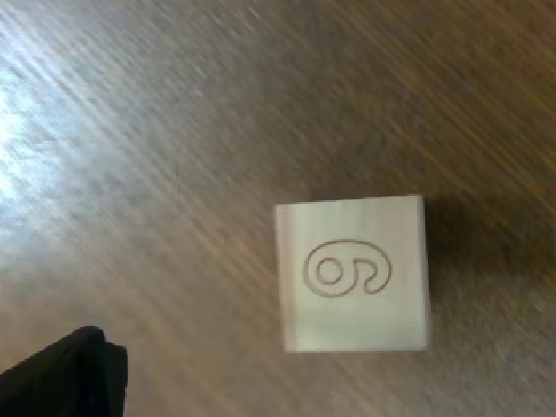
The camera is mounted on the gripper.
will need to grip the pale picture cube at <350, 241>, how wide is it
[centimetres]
3.0 centimetres.
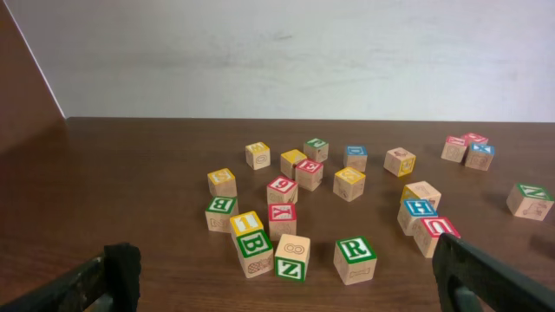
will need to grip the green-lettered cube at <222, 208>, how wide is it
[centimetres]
3.4 centimetres.
